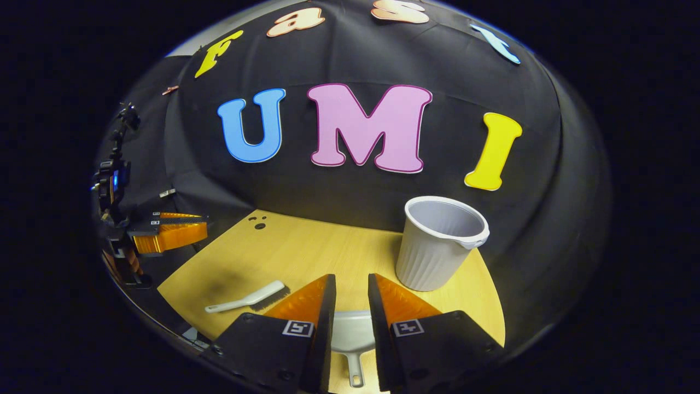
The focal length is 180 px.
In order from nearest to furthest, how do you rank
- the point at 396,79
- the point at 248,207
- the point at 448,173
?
1. the point at 396,79
2. the point at 448,173
3. the point at 248,207

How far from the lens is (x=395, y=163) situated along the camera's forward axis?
0.471 metres

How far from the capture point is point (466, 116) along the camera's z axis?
347 mm

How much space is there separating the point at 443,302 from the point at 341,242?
38.0 centimetres

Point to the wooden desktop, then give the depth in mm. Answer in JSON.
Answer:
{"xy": [328, 246], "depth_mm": 536}

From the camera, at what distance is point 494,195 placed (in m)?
0.450

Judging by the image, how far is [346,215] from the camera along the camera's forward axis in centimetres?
61.9

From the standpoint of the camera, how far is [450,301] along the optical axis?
1.057 feet

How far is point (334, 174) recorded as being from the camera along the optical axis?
0.532m

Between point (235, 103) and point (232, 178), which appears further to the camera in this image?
point (232, 178)

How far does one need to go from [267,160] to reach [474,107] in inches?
26.58

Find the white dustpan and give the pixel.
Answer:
(353,334)

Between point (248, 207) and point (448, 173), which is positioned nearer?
point (448, 173)

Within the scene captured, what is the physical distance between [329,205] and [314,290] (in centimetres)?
50.6

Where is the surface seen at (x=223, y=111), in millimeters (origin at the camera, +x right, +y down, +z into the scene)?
(-454, -363, 417)

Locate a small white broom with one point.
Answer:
(246, 300)

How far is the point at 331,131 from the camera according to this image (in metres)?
0.447

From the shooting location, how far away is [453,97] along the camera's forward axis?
1.063ft

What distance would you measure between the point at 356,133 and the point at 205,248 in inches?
26.32

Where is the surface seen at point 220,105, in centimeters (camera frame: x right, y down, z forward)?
(-48.3, -40.1, 41.1)

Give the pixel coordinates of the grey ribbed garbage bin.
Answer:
(440, 243)
